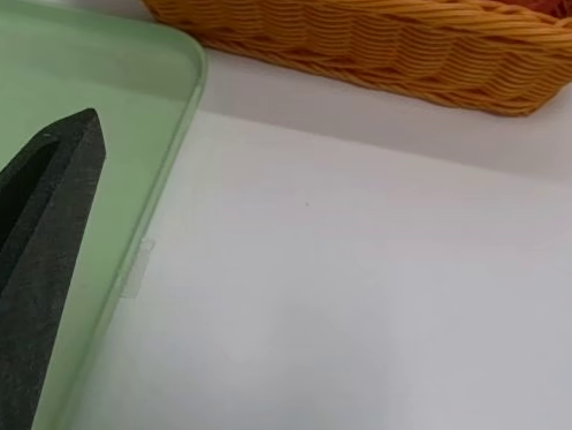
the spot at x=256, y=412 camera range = 0.30 m
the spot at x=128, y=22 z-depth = 0.41 m
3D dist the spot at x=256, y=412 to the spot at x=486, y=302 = 0.11 m
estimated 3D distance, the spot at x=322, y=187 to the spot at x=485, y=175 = 0.09 m
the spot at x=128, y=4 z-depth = 0.44 m
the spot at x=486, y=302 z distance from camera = 0.34 m
